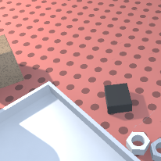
camera-to-spot at pixel (x=110, y=119) distance (centimeters) ... 33.0
the block at (x=118, y=98) distance to camera (centimeters) ... 33.3
distance camera to the nut at (x=140, y=138) (centimeters) ... 29.3
the spot at pixel (x=120, y=101) z distance from camera (centimeters) ... 32.8
